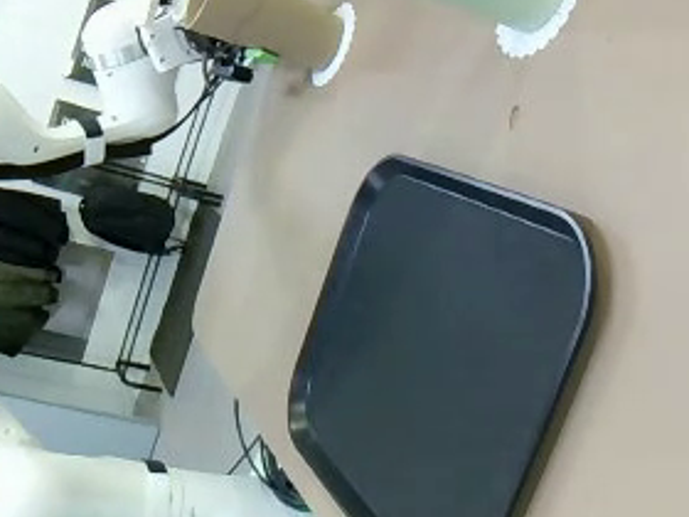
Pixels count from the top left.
**Depth reading at pixel 94,107 in centimeters? Round it.**
Close to 419 cm.

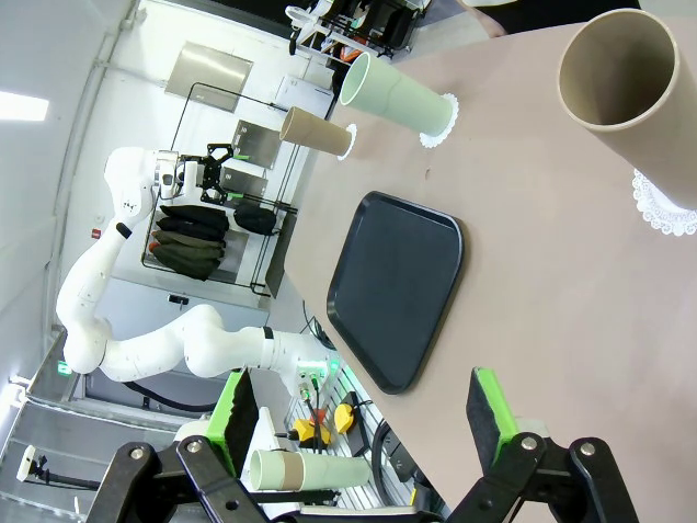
**Depth reading at pixel 520,281 in centimeters? Round it.**
Close to 40 cm.

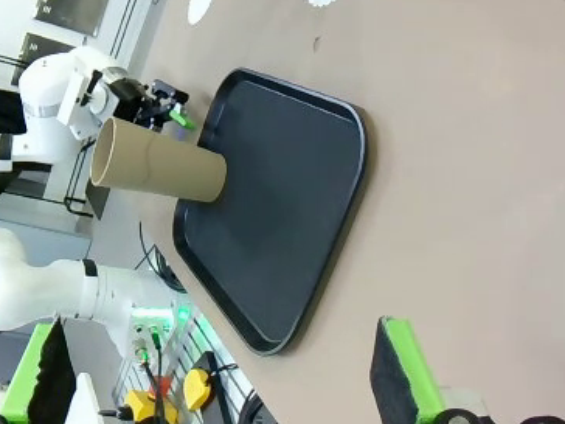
**Depth reading at pixel 547,317 in centimeters? Round it.**
Close to 33 cm.

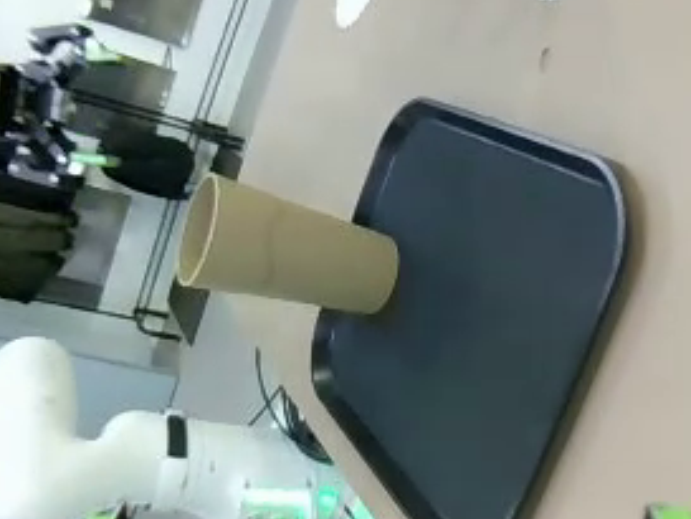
**Depth reading at pixel 244,492 in centimeters? Round it.**
Close to 102 cm.

